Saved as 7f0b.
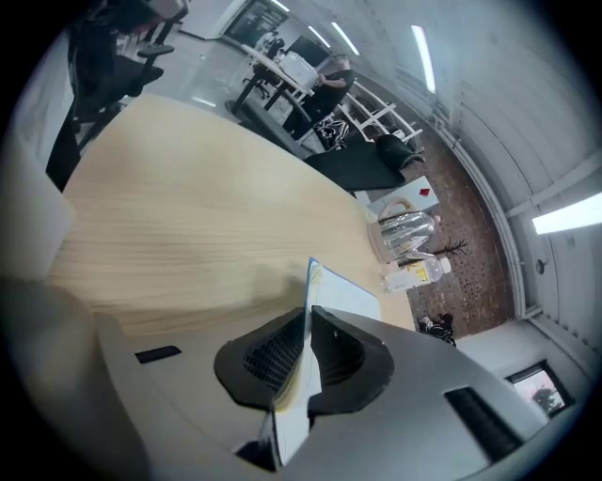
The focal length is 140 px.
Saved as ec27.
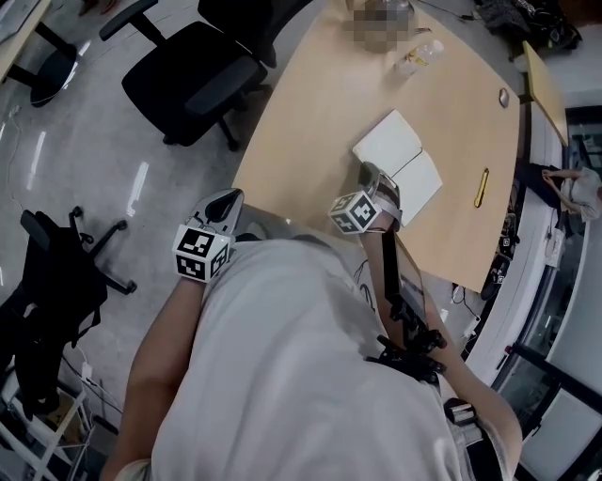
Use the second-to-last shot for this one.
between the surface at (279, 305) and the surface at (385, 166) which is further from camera surface at (385, 166)
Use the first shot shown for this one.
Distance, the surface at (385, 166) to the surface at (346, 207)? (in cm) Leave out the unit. 39.0
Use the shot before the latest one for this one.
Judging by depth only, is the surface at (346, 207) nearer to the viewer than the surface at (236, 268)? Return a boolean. false
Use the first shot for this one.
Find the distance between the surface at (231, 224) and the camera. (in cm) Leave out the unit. 13.2
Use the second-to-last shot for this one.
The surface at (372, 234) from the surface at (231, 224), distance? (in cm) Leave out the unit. 43.5
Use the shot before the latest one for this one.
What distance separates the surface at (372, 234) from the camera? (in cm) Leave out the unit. 45.2
